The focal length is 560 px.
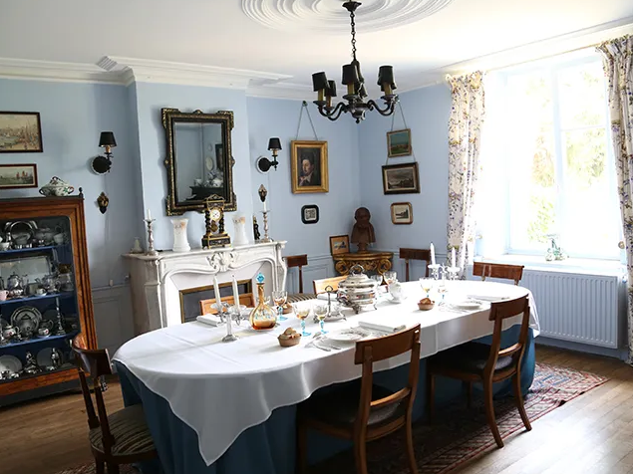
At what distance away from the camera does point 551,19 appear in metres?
4.18

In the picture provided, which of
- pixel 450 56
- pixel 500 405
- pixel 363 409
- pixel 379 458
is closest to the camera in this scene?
pixel 363 409

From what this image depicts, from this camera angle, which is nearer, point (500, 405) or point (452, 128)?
point (500, 405)

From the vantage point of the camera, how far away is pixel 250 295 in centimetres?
408

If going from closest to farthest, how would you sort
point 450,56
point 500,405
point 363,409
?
point 363,409, point 500,405, point 450,56

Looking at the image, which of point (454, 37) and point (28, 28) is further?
point (454, 37)

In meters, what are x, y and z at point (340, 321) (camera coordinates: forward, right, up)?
(3.35, 0.14, -0.50)

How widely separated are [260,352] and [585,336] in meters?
3.41

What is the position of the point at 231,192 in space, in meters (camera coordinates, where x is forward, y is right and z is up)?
(5.47, -0.83, 0.43)

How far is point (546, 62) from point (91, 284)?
468 centimetres

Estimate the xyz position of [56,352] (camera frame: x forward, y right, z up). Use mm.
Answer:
(4627, -2193, -970)

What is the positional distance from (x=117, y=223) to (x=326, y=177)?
2.59 metres

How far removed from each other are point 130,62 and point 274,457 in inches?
136

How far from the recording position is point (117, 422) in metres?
2.73

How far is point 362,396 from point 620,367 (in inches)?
120

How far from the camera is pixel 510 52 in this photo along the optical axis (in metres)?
5.10

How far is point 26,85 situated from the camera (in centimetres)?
464

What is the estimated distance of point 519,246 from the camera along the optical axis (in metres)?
5.84

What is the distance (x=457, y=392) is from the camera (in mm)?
3980

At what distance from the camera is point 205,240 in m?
5.24

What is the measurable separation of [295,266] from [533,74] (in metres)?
3.13

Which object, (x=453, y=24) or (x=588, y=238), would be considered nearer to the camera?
(x=453, y=24)

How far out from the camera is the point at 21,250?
14.4 ft
